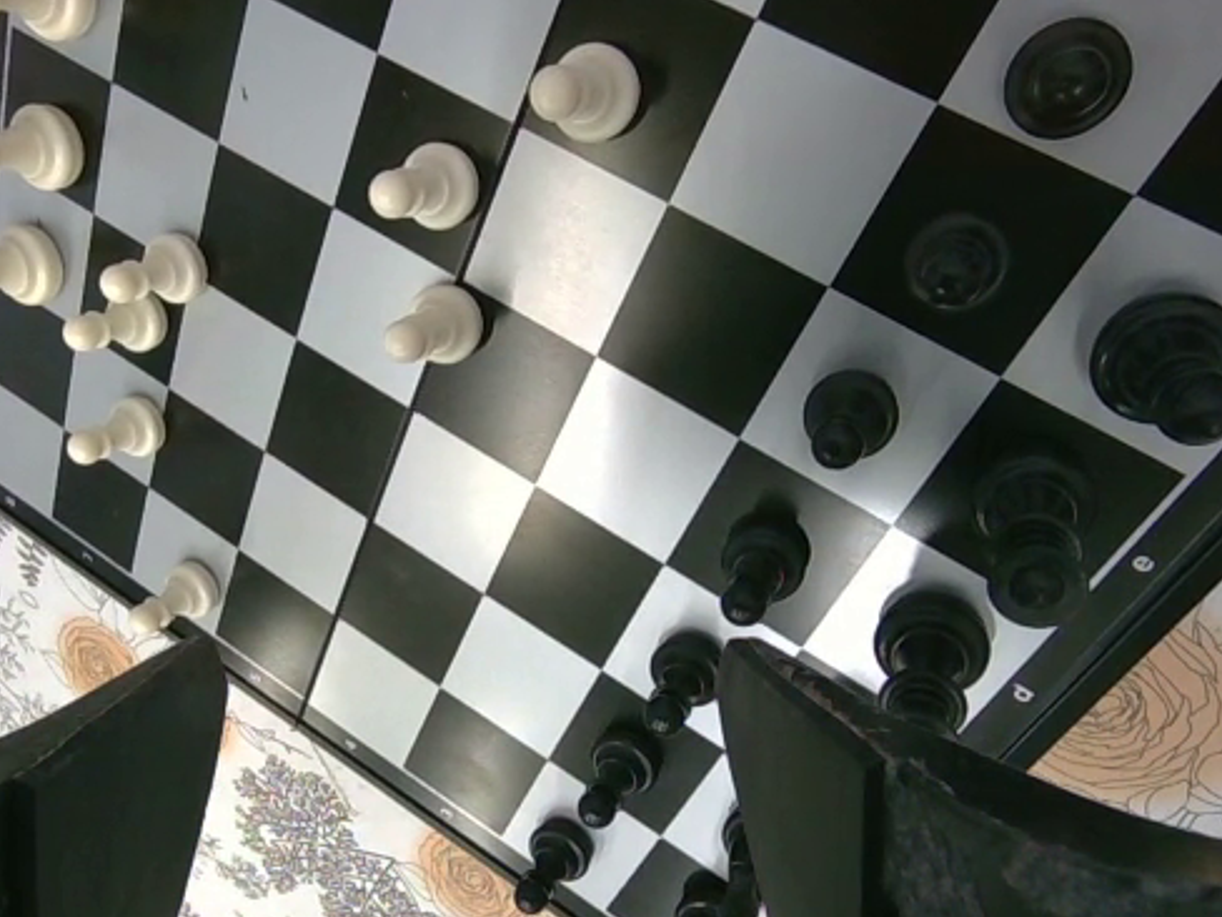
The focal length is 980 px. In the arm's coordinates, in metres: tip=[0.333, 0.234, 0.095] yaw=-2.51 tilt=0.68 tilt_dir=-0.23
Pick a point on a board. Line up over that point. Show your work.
Board: pixel (456, 552)
Going straight down, the gripper lands at: (617, 526)
Error right in the image ≈ -0.039 m
Error up in the image ≈ -0.012 m
Image right, in the arm's axes = (cos(yaw), sin(yaw)) = (cos(-2.51), sin(-2.51)) = (-0.807, -0.590)
Image up, in the arm's axes = (-sin(yaw), cos(yaw)) = (0.590, -0.807)
Move = error right × image right + error up × image up = -0.039 × (-0.807, -0.590) + (-0.012) × (0.590, -0.807) = (0.024, 0.033) m
Target = tip + move = (0.333, 0.234) + (0.024, 0.033) = (0.357, 0.267) m
Length of the move = √(0.024² + 0.033²) = 0.041 m
Lined up already (within 0.02 m)? 0.041 ≥ 0.02, so no
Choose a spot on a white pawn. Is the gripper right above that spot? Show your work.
White pawn: pixel (429, 189)
Going straight down, the gripper lands at: (617, 526)
Error right in the image ≈ -0.033 m
Error up in the image ≈ 0.066 m
Image right, in the arm's axes = (cos(yaw), sin(yaw)) = (cos(-2.51), sin(-2.51)) = (-0.807, -0.590)
Image up, in the arm's axes = (-sin(yaw), cos(yaw)) = (0.590, -0.807)
Move = error right × image right + error up × image up = -0.033 × (-0.807, -0.590) + 0.066 × (0.590, -0.807) = (0.066, -0.034) m
Target = tip + move = (0.333, 0.234) + (0.066, -0.034) = (0.399, 0.200) m
Length of the move = √(0.066² + (-0.034)²) = 0.074 m
Lined up (within 0.02 m)? 0.074 ≥ 0.02, so no
